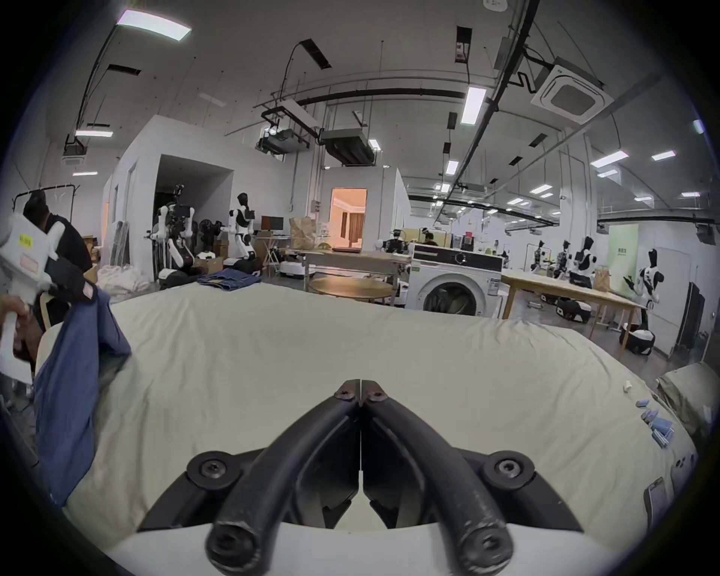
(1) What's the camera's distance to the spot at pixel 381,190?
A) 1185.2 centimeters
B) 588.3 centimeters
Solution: B)
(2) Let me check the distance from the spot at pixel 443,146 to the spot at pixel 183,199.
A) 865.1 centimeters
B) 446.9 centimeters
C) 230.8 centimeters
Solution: A)
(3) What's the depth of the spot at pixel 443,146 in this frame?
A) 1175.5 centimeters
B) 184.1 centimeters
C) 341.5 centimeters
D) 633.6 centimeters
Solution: D)
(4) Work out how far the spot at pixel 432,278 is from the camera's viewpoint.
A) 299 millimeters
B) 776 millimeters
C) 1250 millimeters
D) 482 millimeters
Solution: C)
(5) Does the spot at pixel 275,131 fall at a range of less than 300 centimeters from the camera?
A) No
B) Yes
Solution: A)
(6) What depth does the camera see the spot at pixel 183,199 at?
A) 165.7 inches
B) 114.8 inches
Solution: A)
